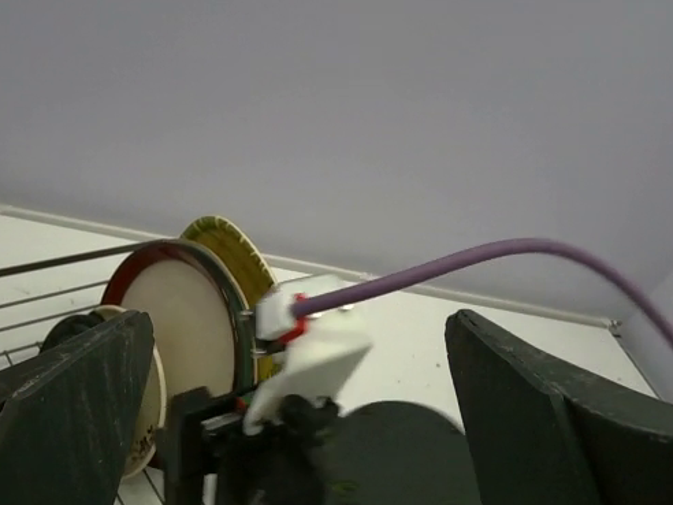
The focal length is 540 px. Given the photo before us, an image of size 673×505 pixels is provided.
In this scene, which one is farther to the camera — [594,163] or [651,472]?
[594,163]

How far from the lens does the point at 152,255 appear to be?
1.598 ft

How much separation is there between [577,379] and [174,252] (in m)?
0.419

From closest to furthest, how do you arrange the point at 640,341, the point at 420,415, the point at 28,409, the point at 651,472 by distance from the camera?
the point at 651,472 → the point at 28,409 → the point at 420,415 → the point at 640,341

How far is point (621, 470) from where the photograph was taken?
67 millimetres

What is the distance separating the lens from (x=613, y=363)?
0.926 meters

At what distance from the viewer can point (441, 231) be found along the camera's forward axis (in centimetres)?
85.7

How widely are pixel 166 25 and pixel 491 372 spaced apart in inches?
23.80

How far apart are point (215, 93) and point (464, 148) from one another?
0.349 m

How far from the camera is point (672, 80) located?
2.425 ft

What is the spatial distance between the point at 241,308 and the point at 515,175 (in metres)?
0.531

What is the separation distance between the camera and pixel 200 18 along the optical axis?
0.601 meters

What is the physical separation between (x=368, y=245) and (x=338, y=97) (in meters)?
0.254

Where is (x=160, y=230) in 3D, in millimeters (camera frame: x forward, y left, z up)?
(777, 258, 32)

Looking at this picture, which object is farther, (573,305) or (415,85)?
(573,305)

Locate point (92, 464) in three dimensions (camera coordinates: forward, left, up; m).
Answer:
(0.109, 0.051, -0.044)

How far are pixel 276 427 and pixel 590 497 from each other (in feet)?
0.681

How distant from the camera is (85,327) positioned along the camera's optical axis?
1.456ft

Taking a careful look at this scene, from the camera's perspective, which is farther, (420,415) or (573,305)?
(573,305)

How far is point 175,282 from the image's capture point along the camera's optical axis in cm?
47.7

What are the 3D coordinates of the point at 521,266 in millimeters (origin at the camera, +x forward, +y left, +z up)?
(932, -319, -24)

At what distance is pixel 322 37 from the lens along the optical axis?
2.083 feet

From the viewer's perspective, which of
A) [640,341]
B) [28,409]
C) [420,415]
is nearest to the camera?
[28,409]
